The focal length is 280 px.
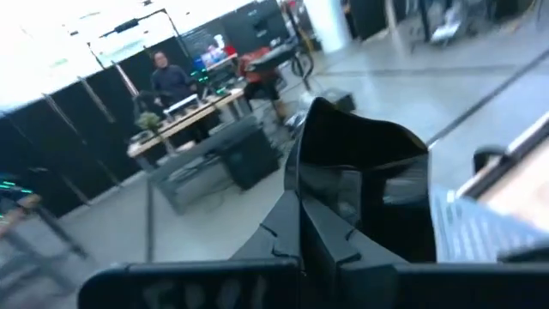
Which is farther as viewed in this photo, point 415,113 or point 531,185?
point 415,113

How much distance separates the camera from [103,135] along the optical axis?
3.52m

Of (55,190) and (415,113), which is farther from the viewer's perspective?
(55,190)

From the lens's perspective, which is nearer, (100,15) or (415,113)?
(415,113)

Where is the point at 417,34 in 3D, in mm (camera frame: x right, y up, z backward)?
(1777, 1551, -3484)

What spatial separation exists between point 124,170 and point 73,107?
96.7 cm

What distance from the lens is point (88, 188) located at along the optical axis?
11.853 feet

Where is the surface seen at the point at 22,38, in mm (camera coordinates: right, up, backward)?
(-2740, 1285, -2968)

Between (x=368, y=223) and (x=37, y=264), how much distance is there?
320.7 centimetres

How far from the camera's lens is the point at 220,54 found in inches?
126.43

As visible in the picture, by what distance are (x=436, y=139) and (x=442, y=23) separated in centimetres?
210.4

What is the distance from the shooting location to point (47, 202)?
3.44m

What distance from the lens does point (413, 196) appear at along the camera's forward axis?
14.6cm

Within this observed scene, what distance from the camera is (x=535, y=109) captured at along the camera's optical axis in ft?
5.80

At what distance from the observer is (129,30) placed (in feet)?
10.50

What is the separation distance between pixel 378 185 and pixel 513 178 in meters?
0.57

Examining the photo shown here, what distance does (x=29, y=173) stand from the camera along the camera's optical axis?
330.3 cm

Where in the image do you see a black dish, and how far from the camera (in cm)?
[364,193], 15.5 cm
